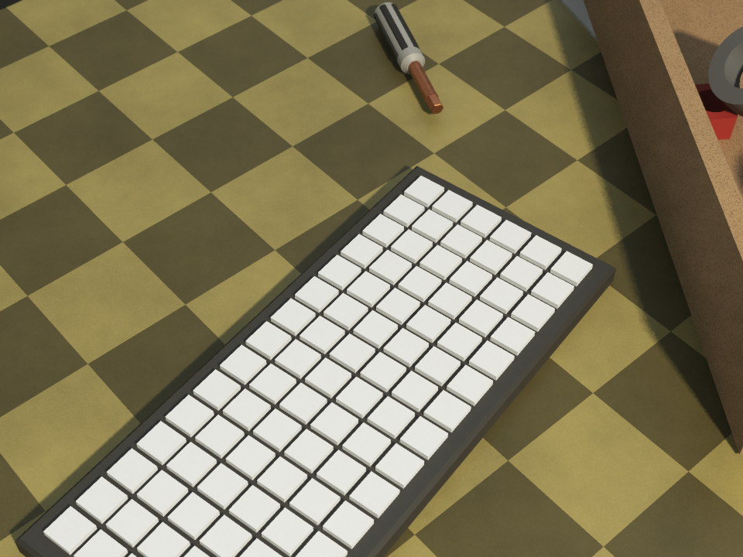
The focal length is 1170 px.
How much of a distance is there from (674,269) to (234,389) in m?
0.248

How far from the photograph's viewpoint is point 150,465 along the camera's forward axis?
532 mm

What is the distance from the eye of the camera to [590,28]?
0.773m

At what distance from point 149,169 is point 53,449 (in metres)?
0.194

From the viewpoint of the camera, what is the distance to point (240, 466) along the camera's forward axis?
532mm

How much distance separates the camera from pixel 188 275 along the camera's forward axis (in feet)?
2.070

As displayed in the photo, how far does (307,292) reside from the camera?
1.971 feet

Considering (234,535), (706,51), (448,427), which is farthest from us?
(706,51)

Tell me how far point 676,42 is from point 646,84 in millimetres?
31

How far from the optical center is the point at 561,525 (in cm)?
53.1

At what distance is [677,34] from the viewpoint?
0.763m

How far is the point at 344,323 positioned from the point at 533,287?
4.00 inches

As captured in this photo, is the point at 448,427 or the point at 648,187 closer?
the point at 448,427

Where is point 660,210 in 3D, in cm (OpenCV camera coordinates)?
(16.1, -3.8, 65.2)

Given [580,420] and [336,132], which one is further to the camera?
[336,132]

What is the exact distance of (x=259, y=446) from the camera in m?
0.539

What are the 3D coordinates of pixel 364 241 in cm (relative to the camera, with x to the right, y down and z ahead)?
(-0.4, -2.0, 62.4)

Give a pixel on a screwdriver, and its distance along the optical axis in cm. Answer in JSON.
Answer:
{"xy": [406, 51], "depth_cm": 73.4}
